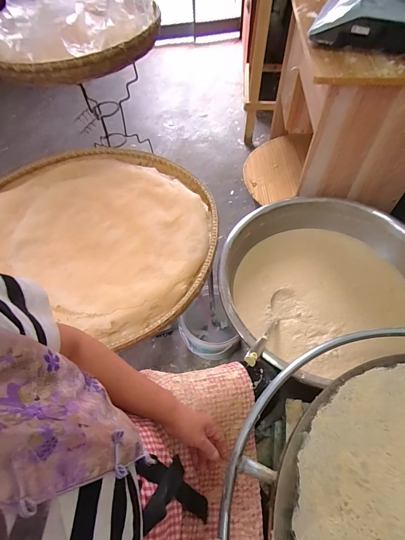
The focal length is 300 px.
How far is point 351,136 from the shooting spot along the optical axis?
877 millimetres

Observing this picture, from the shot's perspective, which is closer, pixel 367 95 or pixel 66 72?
pixel 367 95

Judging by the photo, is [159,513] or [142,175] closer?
[159,513]

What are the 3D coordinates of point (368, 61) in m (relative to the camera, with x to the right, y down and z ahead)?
(0.387, -0.482, 0.756)

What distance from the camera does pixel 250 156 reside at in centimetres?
145.5

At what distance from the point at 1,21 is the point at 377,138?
153.6 cm

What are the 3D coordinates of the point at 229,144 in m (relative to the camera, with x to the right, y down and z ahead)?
(0.157, -0.722, 1.851)

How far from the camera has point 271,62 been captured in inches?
68.25

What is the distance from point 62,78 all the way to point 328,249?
108.8 centimetres

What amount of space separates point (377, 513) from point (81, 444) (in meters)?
0.43

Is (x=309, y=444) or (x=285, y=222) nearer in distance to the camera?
(x=309, y=444)

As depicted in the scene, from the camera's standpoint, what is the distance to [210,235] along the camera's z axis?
90.5cm

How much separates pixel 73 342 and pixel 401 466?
523mm

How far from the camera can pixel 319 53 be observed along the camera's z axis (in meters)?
0.81

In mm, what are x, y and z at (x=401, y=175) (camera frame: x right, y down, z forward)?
(598, -278, 943)

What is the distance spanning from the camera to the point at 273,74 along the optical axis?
5.906 ft

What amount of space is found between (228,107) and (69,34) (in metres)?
1.09

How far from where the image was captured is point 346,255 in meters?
0.95

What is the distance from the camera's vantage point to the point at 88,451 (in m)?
0.24

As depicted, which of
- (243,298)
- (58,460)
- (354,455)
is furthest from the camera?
(243,298)

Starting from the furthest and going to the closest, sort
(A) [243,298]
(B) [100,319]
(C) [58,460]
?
(A) [243,298] → (B) [100,319] → (C) [58,460]

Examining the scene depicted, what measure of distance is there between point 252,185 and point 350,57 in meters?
0.64

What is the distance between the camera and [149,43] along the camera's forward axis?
46.92 inches
